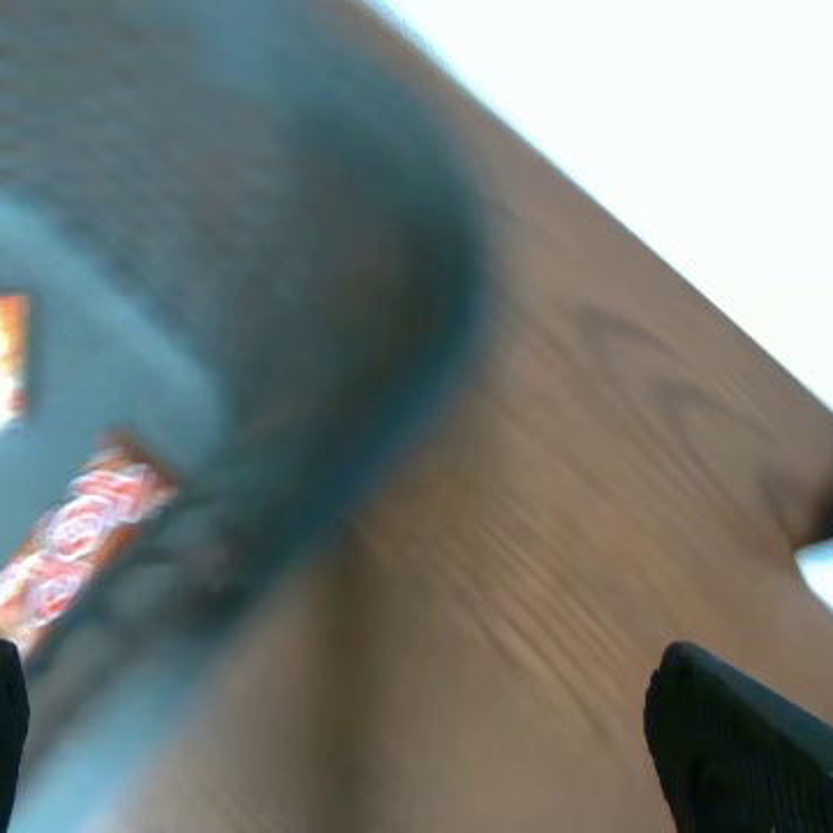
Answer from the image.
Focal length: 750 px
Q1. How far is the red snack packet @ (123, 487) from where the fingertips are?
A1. Estimated at 13.4 in.

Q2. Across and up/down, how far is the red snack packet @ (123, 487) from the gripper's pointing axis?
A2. The gripper should go 4.5 in left and 5.7 in down.

